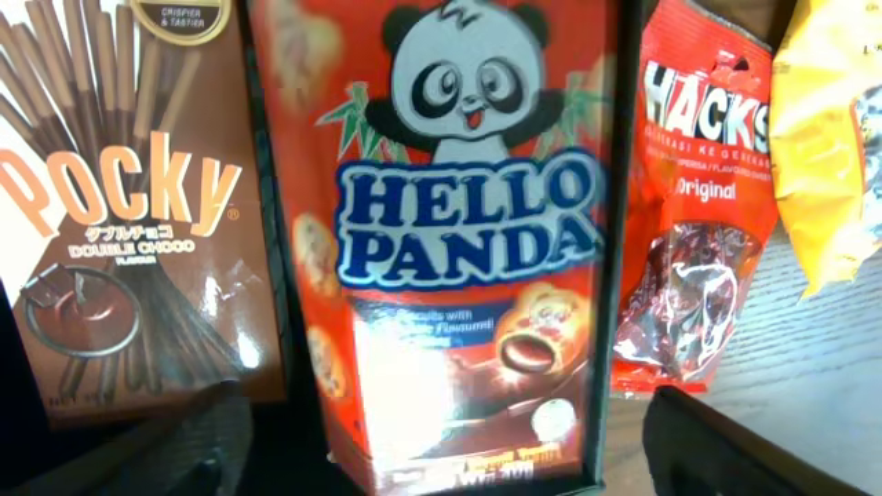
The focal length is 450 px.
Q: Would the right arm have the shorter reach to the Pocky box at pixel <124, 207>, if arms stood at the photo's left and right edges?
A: no
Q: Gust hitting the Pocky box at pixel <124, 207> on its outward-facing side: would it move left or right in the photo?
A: right
